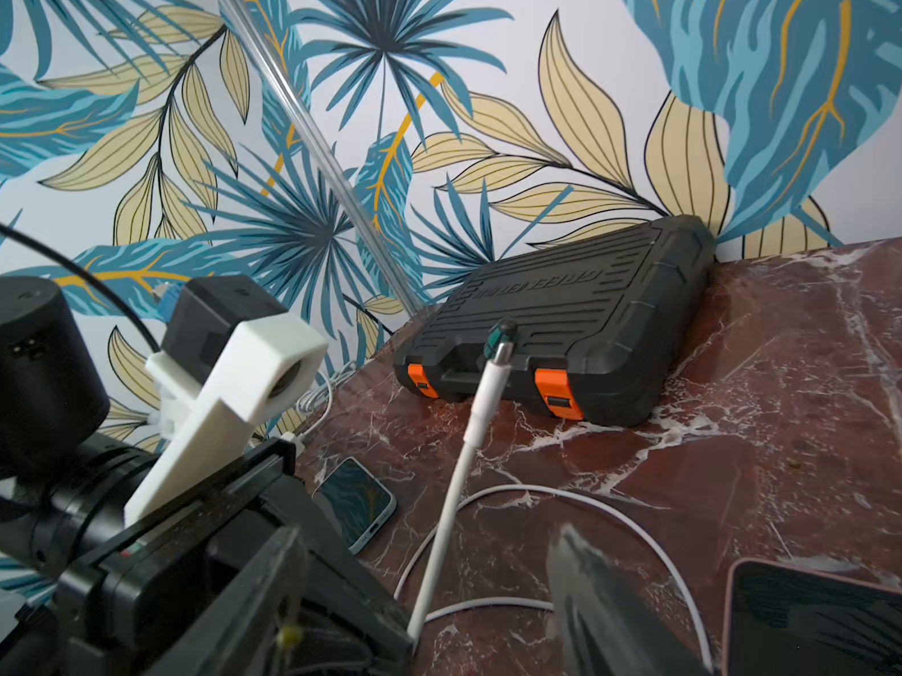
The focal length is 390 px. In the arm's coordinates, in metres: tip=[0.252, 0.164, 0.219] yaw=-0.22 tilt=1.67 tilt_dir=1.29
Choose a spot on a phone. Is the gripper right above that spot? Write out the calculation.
Phone: at (808, 622)
Spot straight below the gripper: below the image
Offset right in the image ~ 0.113 m
Offset up in the image ~ 0.065 m
Image right, in the arm's axes = (cos(yaw), sin(yaw)) = (cos(-0.22), sin(-0.22)) = (0.976, -0.218)
Image up, in the arm's axes = (-sin(yaw), cos(yaw)) = (0.218, 0.976)
Move = offset right * image right + offset up * image up = 0.113 * (0.976, -0.218) + 0.065 * (0.218, 0.976) = (0.124, 0.039) m
Goal = tip + move = (0.252, 0.164) + (0.124, 0.039) = (0.376, 0.203) m
Length of the move = sqrt(0.124**2 + 0.039**2) = 0.130 m
Lined up (within 0.02 m)? 0.130 >= 0.02, so no
